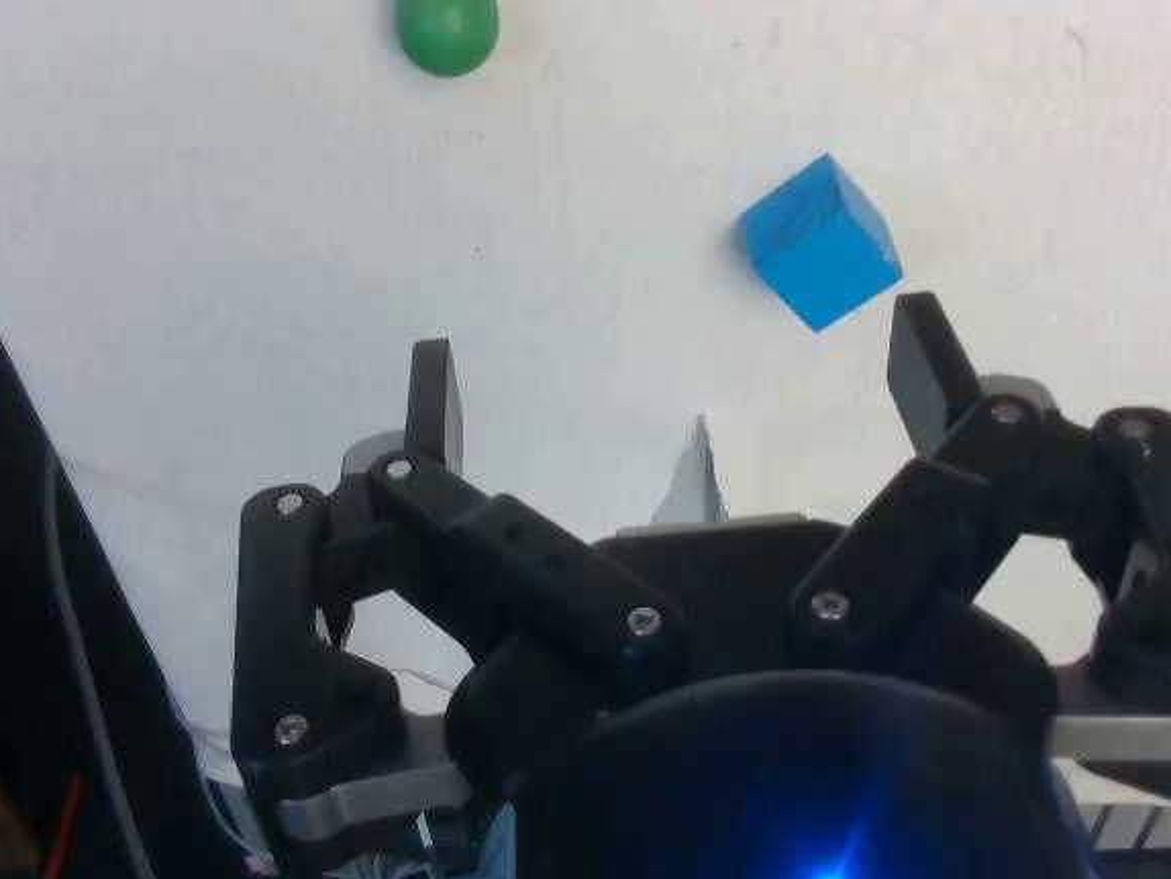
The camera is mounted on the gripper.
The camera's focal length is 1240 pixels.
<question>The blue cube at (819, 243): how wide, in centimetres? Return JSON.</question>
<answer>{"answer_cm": 6.4}</answer>
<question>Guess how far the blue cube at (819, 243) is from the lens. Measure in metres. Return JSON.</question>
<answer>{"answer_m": 0.555}</answer>
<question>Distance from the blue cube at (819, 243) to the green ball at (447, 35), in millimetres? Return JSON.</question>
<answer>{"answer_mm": 185}</answer>
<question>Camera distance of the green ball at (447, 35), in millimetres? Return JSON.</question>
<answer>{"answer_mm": 503}</answer>
